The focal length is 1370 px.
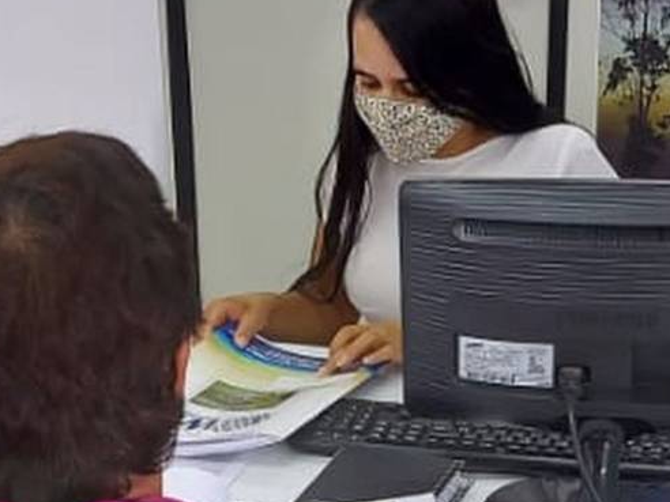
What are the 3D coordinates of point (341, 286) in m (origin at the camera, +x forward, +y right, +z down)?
(2.19, 0.01, 0.06)

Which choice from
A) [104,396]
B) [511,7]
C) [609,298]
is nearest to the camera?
[104,396]

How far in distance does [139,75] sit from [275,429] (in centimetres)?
52

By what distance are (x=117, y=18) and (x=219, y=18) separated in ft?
4.18

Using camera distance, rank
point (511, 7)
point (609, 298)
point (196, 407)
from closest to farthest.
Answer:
point (609, 298) < point (196, 407) < point (511, 7)

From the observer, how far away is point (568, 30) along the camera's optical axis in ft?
9.06

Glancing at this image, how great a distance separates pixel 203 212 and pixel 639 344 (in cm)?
191

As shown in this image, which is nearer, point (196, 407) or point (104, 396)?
point (104, 396)

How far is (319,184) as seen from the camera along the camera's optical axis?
2308mm

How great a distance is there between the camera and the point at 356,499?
1.46 metres

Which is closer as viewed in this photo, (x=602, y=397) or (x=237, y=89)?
(x=602, y=397)

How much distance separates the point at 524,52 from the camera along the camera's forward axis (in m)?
2.81

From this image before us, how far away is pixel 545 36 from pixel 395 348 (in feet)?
3.87

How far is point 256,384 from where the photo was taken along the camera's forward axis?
1.77 meters

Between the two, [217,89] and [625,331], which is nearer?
[625,331]

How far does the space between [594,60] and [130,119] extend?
126cm

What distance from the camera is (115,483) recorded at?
3.17 ft

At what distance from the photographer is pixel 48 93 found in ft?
5.27

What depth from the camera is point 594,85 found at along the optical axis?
9.08 feet

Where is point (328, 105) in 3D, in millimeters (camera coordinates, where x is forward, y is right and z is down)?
(2999, -13, -319)

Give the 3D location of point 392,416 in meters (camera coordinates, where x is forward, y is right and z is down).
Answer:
(1.68, 0.07, 0.20)

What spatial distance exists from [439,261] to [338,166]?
84 centimetres

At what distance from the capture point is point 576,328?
1.37 m
